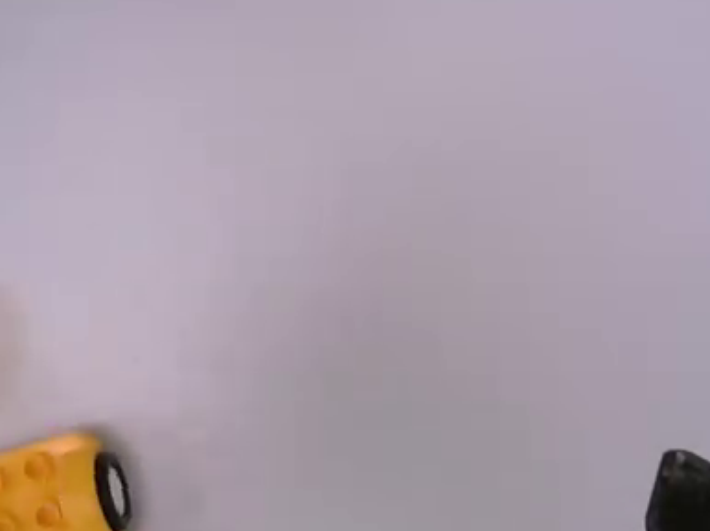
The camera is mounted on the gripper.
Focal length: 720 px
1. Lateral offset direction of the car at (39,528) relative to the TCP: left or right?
left
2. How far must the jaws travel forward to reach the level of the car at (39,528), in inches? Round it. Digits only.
4
